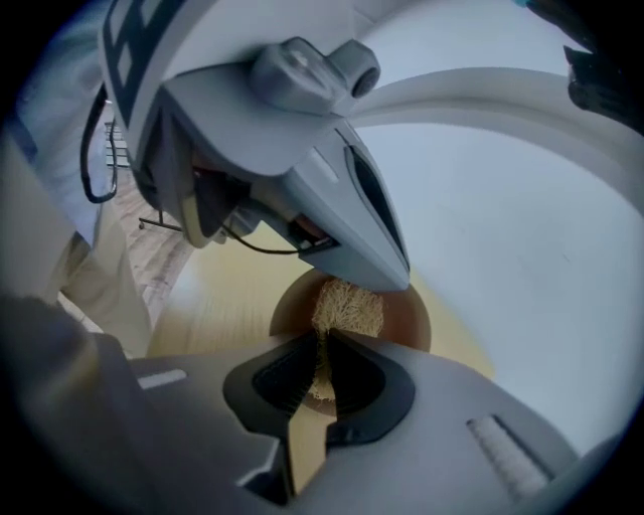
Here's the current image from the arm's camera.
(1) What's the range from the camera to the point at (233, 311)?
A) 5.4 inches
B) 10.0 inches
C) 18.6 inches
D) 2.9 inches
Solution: A
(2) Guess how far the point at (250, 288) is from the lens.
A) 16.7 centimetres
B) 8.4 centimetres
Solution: A
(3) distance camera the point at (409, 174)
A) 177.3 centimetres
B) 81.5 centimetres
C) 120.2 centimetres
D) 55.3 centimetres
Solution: D
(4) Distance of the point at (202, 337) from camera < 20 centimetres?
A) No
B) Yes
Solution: B
